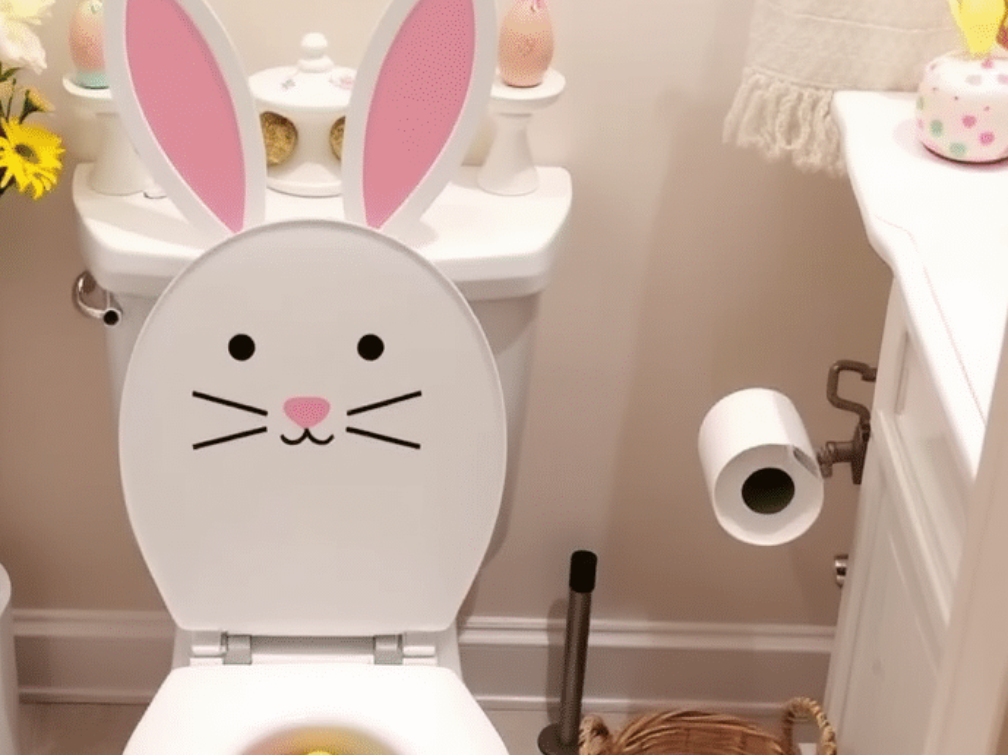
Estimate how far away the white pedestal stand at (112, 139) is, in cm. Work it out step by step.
Endpoints: (70, 77), (129, 194)
Real size ≈ 13.4 cm
Size in pixels = sqrt((129 - 70)^2 + (194 - 77)^2) = 131 px
Focal length ≈ 1880 px
Depth = focal length * real size / size in pixels = 1880 * 13.4 / 131 = 192.3 cm
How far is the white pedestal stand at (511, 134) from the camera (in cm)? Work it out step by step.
Endpoints: (550, 68), (517, 196)
Real size ≈ 13.2 cm
Size in pixels = sqrt((550 - 517)^2 + (196 - 68)^2) = 132 px
Depth = focal length * real size / size in pixels = 1880 * 13.2 / 132 = 188.0 cm
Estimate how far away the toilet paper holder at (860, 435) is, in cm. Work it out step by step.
Endpoints: (843, 358), (829, 478)
Real size ≈ 12.0 cm
Size in pixels = sqrt((843 - 829)^2 + (478 - 358)^2) = 121 px
Depth = focal length * real size / size in pixels = 1880 * 12.0 / 121 = 186.4 cm
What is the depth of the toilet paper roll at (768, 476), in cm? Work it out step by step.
Endpoints: (760, 388), (760, 545)
Real size ≈ 14.7 cm
Size in pixels = 545 - 388 = 157 px
Depth = focal length * real size / size in pixels = 1880 * 14.7 / 157 = 176.0 cm
